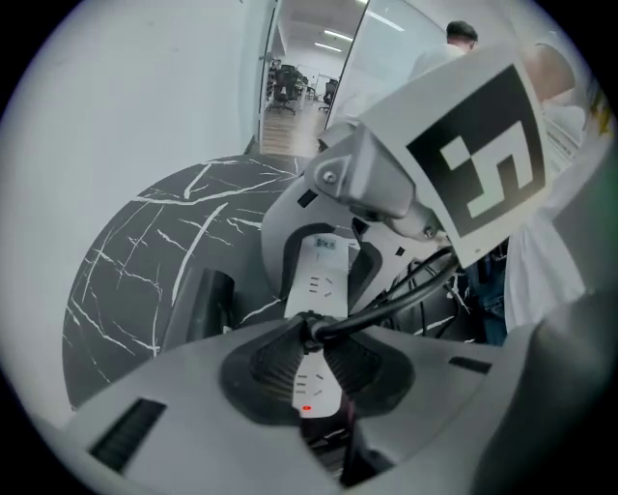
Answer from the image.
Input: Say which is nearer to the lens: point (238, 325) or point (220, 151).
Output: point (238, 325)
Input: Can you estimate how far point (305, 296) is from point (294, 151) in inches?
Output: 81
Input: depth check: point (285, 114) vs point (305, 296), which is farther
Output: point (285, 114)
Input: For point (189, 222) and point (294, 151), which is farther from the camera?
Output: point (294, 151)
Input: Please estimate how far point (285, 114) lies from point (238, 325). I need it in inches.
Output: 149
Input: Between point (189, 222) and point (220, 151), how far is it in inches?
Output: 38
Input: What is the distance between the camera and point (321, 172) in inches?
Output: 3
